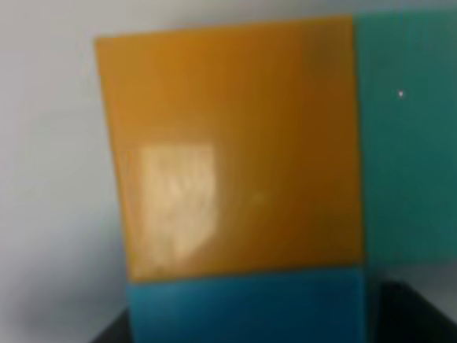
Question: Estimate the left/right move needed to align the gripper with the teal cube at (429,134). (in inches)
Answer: 1.2 inches to the right.

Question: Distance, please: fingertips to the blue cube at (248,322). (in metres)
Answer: 0.028 metres.

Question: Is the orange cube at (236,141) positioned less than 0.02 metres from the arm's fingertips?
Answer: No.

